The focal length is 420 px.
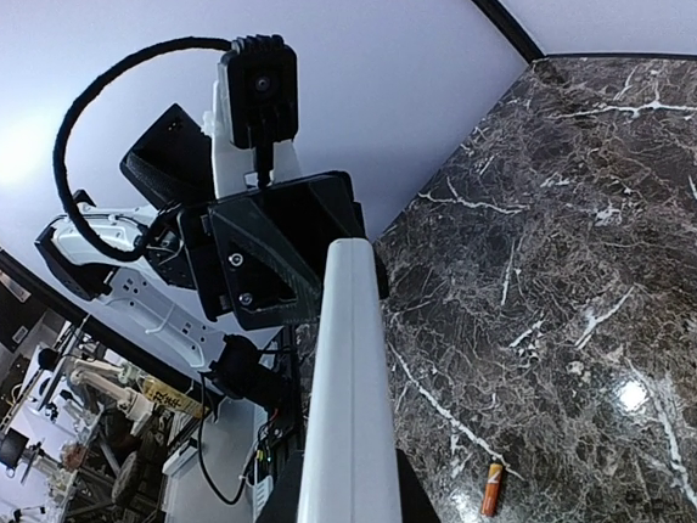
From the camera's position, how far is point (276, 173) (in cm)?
21.8

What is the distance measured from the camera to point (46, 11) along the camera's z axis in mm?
531

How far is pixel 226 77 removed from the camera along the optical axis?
0.174 meters

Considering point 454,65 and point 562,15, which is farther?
point 454,65

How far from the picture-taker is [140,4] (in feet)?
1.869

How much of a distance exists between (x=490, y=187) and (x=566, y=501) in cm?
42.5

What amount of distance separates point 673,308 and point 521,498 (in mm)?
185

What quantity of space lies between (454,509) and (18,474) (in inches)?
142.73

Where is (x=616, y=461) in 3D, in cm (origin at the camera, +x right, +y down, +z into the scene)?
(18.4, 13.8, 22.3)

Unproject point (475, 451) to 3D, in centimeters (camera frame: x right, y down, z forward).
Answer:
(11.0, 16.6, 32.8)

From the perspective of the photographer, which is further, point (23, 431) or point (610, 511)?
point (23, 431)

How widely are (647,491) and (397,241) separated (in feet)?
1.777

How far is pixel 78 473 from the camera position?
2.521 meters

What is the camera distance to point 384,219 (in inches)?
31.01

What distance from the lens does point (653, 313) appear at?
10.33 inches

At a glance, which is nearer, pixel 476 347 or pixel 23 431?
pixel 476 347

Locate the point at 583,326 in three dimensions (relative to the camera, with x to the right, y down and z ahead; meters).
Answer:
(0.200, 0.056, 0.315)

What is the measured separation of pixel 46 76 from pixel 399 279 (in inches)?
28.90

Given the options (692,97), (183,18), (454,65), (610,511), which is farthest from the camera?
(454,65)

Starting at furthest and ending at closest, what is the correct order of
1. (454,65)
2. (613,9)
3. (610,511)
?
(454,65)
(613,9)
(610,511)

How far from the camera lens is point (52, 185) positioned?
2.162ft

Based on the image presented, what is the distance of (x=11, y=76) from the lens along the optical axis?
1.837 feet

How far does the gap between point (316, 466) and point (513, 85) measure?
0.774 meters
